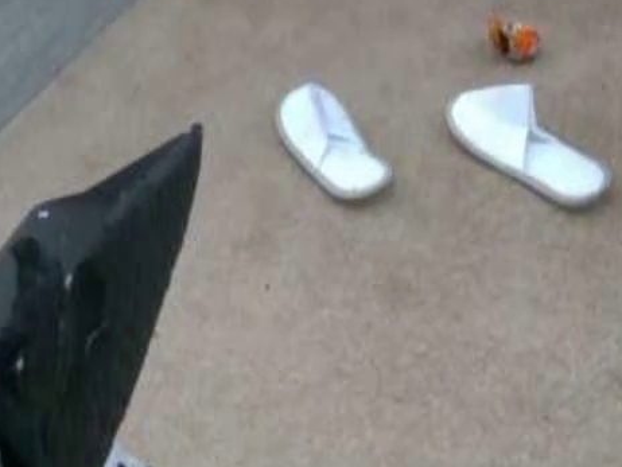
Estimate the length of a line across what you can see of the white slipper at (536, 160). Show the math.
Physical size ≈ 22.0 cm
Opposite edges: (472, 90), (579, 206)
Size in the image = √((579 - 472)² + (206 - 90)²) = 158 px
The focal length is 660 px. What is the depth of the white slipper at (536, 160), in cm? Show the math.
Depth = focal length · physical size / size in the image = 660 · 22.0 / 158 = 91.9 cm
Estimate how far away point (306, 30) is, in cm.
123.6
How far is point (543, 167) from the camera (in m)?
0.852
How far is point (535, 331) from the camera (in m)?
0.692
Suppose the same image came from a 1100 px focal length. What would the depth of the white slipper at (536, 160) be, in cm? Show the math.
Depth = focal length · physical size / size in the image = 1100 · 22.0 / 158 = 153.2 cm
